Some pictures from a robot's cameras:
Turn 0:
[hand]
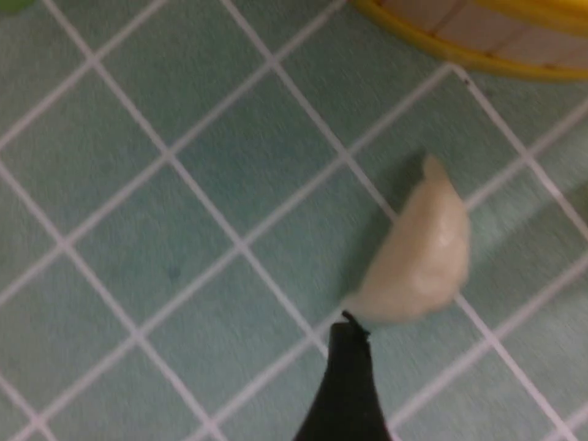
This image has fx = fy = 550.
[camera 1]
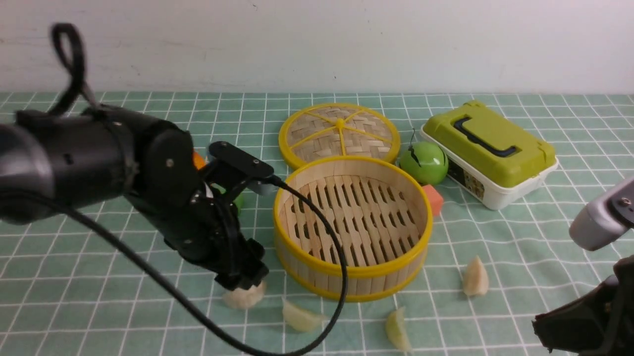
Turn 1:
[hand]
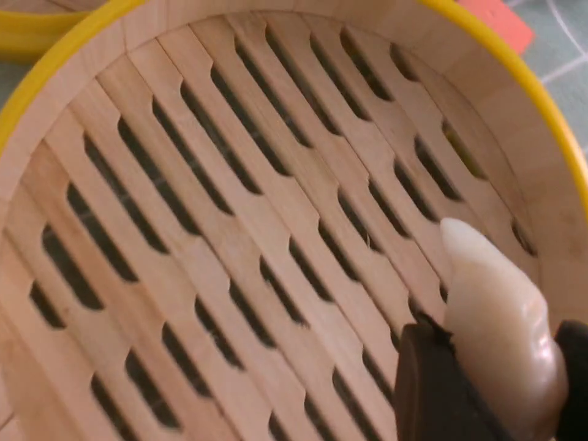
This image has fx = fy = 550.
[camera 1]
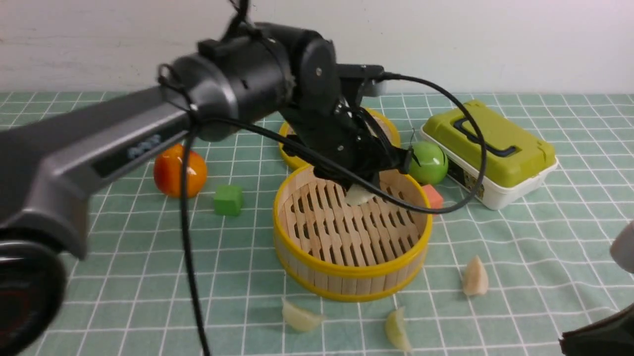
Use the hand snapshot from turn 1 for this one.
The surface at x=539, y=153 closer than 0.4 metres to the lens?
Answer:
Yes.
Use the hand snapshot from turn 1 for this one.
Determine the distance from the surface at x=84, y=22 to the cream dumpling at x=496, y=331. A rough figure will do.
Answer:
Estimated: 0.16 metres.
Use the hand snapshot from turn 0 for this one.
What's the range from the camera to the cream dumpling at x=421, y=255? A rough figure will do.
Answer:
Close to 0.17 metres.
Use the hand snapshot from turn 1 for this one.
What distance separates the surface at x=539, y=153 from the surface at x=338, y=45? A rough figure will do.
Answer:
Straight line: 0.09 metres.
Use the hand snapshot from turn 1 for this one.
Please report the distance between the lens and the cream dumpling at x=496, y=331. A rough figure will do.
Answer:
Roughly 0.10 metres.
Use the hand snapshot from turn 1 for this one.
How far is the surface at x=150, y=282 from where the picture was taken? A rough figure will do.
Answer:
I'd say 0.20 metres.
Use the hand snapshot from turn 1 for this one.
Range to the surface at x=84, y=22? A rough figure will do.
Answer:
0.19 metres or so.
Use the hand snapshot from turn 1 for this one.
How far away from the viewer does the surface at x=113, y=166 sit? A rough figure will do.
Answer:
Depth: 0.20 metres.
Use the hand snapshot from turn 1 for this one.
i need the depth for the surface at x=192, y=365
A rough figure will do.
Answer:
0.20 metres or so.
